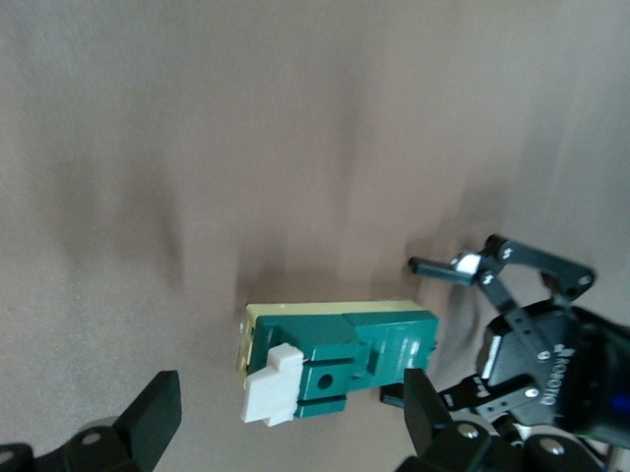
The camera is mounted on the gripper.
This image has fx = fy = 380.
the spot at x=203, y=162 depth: 7.1 in
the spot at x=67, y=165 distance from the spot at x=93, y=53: 1.8 in
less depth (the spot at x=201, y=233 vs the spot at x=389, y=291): the spot at x=201, y=233
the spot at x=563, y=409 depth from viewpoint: 8.5 in
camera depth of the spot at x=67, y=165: 6.1 in
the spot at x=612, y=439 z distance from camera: 8.0 in
